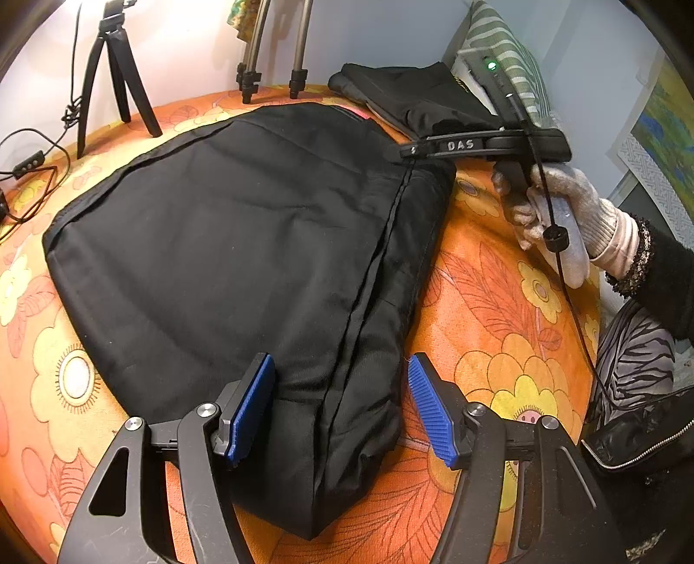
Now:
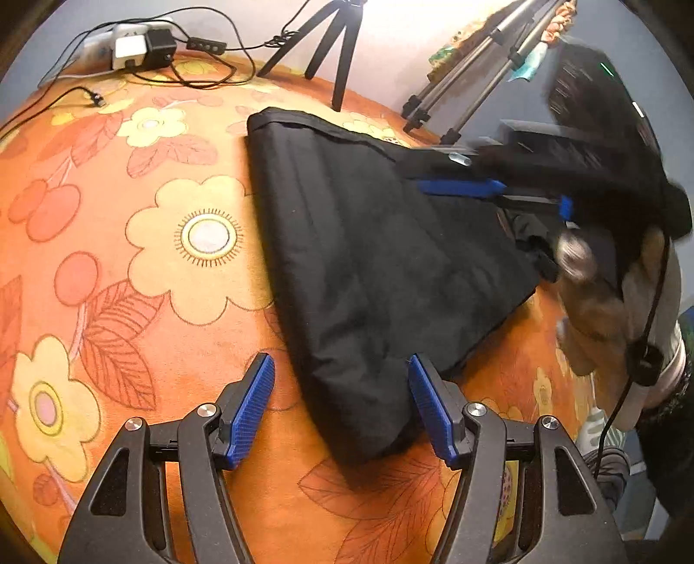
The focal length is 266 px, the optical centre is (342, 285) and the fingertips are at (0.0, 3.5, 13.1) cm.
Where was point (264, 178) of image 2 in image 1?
[67, 301]
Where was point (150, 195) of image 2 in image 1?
[31, 366]
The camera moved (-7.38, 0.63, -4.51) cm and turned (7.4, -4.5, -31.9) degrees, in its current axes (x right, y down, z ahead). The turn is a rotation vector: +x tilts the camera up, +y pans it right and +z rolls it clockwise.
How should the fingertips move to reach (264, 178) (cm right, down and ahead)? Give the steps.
Same point in image 1: (67, 301)
Lens distortion: too large to triangulate
Depth ≈ 15.5 cm
Right of the camera ≈ -5.0 cm
Down from the camera ≈ -6.8 cm
Offset = (right, down, depth) − fingertips = (-5.0, -6.8, 15.5) − (0.0, 3.5, 13.1) = (-5.0, -10.3, 2.4) cm
Between the fingers? no
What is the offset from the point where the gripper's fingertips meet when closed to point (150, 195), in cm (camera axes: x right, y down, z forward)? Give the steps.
Same point in image 1: (31, 366)
Lens distortion: too large to triangulate
Depth ≈ 12.9 cm
Right of the camera ≈ -12.2 cm
Down from the camera ≈ -5.7 cm
Offset = (right, down, depth) − fingertips = (-12.2, -5.7, 12.9) − (0.0, 3.5, 13.1) = (-12.2, -9.2, -0.2) cm
Between the fingers? no
